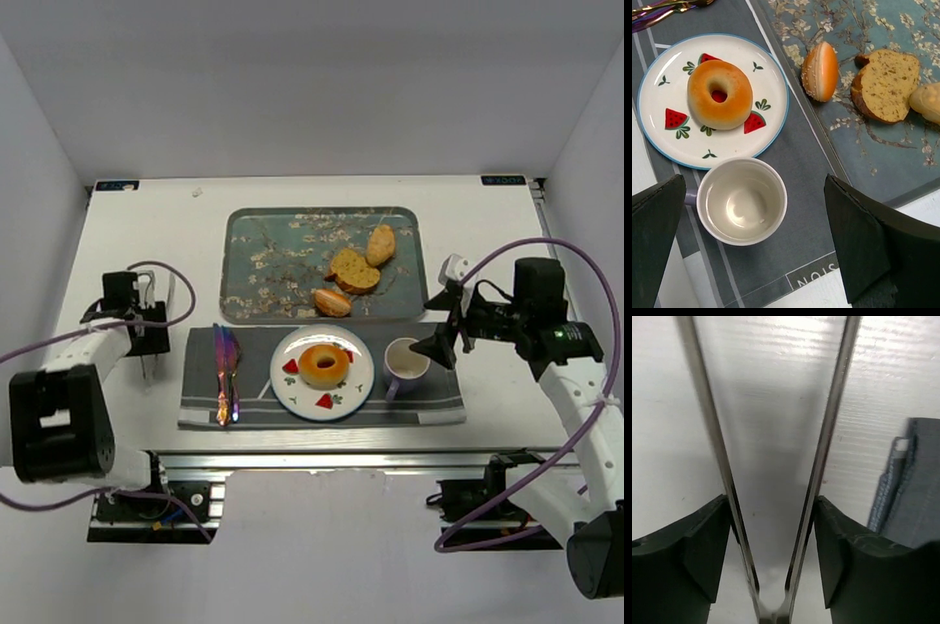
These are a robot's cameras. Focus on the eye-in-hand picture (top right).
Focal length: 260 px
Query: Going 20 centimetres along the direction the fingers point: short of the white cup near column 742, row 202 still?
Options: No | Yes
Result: No
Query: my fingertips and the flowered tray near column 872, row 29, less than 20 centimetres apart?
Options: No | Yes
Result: No
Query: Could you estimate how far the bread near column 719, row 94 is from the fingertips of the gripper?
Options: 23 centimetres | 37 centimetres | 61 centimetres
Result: 23 centimetres
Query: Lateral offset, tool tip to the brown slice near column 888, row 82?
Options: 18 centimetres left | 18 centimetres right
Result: 18 centimetres right
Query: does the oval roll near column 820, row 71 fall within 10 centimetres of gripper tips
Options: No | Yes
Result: No
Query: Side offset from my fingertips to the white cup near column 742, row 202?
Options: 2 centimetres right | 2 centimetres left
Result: 2 centimetres left
